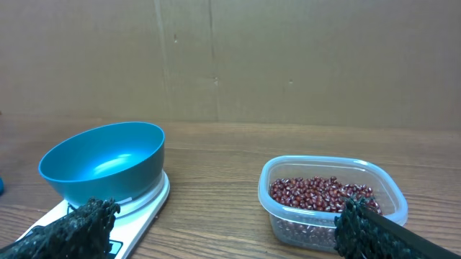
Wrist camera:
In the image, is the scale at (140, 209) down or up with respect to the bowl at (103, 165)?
Down
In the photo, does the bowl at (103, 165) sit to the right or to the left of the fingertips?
Left
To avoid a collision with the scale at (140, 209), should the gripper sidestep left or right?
Right
